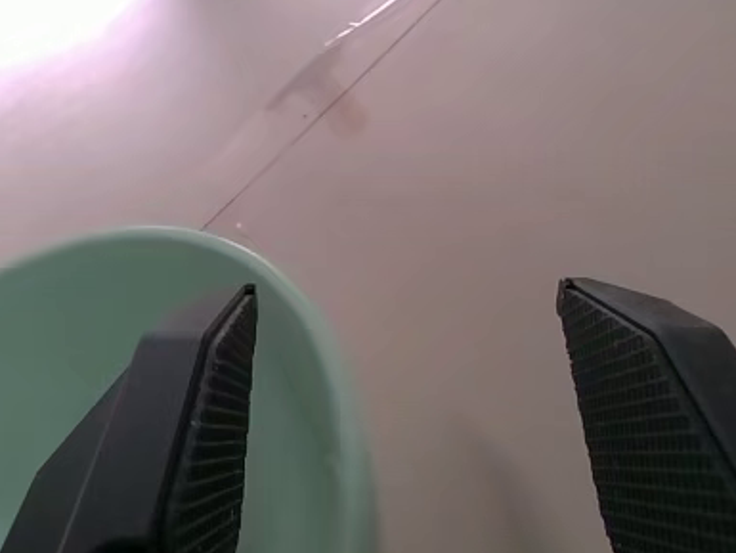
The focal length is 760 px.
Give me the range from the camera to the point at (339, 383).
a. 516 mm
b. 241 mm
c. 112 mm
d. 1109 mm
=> c. 112 mm
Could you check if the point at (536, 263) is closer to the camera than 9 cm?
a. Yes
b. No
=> b. No
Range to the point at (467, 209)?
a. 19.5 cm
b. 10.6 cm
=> a. 19.5 cm
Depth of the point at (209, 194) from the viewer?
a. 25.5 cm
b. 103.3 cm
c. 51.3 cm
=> a. 25.5 cm
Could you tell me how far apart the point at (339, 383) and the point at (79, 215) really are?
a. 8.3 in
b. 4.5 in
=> a. 8.3 in
